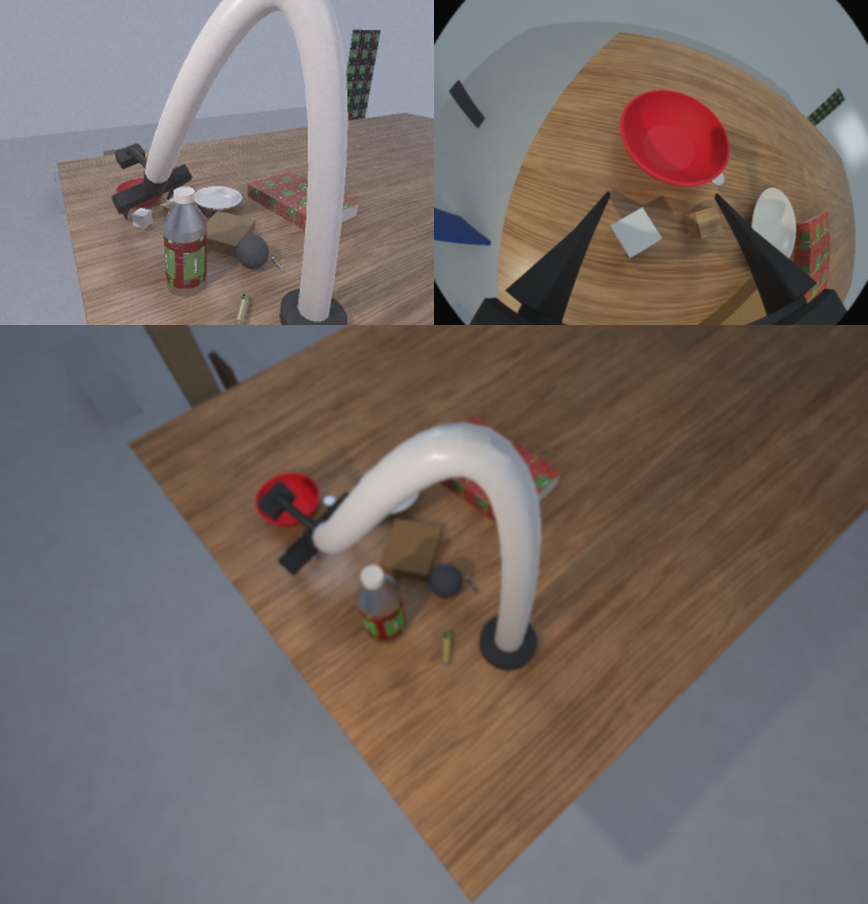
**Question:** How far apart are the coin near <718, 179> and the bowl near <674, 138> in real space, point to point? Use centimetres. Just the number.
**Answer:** 7.4

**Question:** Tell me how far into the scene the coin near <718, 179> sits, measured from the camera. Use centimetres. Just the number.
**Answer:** 17.1

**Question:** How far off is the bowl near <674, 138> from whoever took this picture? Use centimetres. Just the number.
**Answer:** 18.0

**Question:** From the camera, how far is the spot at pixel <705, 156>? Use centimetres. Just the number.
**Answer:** 16.8

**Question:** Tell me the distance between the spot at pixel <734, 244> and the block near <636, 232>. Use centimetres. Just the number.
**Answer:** 12.1

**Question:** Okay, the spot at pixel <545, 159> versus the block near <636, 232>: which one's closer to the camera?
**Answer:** block near <636, 232>

